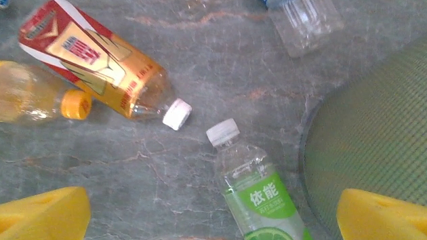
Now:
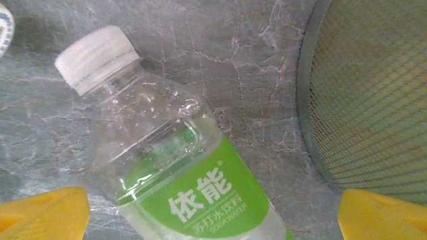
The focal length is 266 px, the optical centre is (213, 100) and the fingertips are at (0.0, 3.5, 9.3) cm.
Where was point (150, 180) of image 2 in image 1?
[243, 183]
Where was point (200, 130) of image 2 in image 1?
[266, 165]
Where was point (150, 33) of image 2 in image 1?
[240, 122]
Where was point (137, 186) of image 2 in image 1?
[237, 185]
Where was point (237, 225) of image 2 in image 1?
[279, 213]
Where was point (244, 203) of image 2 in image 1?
[283, 202]
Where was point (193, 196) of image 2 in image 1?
[261, 194]
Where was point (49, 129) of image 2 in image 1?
[186, 163]
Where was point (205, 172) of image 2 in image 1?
[267, 183]
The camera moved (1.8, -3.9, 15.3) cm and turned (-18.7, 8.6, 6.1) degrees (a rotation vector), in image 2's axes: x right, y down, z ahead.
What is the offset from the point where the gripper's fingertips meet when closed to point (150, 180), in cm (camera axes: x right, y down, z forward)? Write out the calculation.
Match in image 1: (243, 183)
Lens distortion: small
Corrected for the turn = (243, 183) rotated by (18.7, -8.6, -6.1) degrees = (206, 92)
Disparity in y = 92 - 180 = -88 px
Pixels from centre = 92 - 100 = -8 px
Depth = (focal length · move down - pixels from centre · move ahead) / disparity = (266 · (-3.9) - (-8) · 15.3) / (-88) = (-1037.4 - (-122.4)) / (-88) = -915 / (-88) = 10.4 cm
Right of the camera = (x - centre x) · depth / focal length = (150 - 213) · 10.4 / 266 = -2.5 cm
Down from the camera = (y - centre y) · depth / focal length = (180 - 100) · 10.4 / 266 = 3.1 cm
From the fingertips = (right, down, depth) - fingertips = (-2.5, 3.1, 10.4) - (0.0, 3.5, 9.3) = (-2.5, -0.4, 1.1) cm
If I closed now, would that point be between the fingertips? maybe
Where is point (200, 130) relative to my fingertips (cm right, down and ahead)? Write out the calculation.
Match in image 1: (266, 165)
Lens distortion: small
Corrected for the turn = (266, 165) rotated by (18.7, -8.6, -6.1) degrees = (226, 73)
Disparity in y = 73 - 130 = -57 px
Pixels from centre = 73 - 100 = -27 px
Depth = (focal length · move down - pixels from centre · move ahead) / disparity = (266 · (-3.9) - (-27) · 15.3) / (-57) = (-1037.4 - (-413.1)) / (-57) = -624.3 / (-57) = 11.0 cm
Right of the camera = (x - centre x) · depth / focal length = (200 - 213) · 11.0 / 266 = -0.5 cm
Down from the camera = (y - centre y) · depth / focal length = (130 - 100) · 11.0 / 266 = 1.2 cm
From the fingertips = (right, down, depth) - fingertips = (-0.5, 1.2, 11.0) - (0.0, 3.5, 9.3) = (-0.5, -2.3, 1.7) cm
If I closed now, would that point be between the fingertips? no
